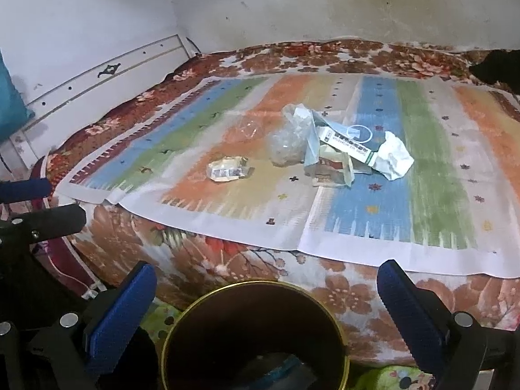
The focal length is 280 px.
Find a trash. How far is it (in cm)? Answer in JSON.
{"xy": [230, 168], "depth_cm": 50.7}
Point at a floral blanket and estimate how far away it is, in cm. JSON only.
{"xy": [195, 276], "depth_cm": 47.4}
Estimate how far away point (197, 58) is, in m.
1.496
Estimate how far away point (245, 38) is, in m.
1.423
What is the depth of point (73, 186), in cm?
60.0
